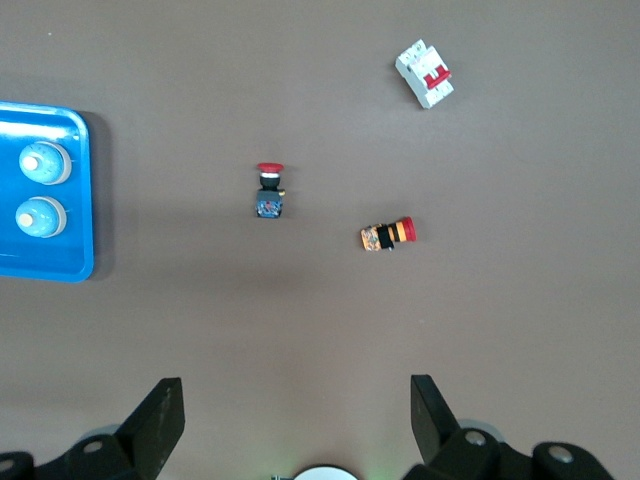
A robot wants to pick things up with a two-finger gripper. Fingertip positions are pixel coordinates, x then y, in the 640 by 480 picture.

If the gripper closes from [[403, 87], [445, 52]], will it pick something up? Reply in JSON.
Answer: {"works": true}

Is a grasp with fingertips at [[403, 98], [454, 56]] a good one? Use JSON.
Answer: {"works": true}

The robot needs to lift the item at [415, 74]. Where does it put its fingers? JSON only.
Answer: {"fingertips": [[420, 109], [433, 38]]}

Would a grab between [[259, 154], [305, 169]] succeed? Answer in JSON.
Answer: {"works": false, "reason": "slips"}

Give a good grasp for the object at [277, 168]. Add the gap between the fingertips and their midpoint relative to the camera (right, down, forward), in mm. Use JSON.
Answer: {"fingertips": [[254, 188], [292, 192]], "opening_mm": 58, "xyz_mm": [-73, -76, 578]}

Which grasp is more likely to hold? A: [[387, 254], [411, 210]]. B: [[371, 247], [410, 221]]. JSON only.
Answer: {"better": "A", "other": "finger_hits_object"}

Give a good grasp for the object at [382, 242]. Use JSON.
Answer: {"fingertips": [[383, 216], [392, 253]]}

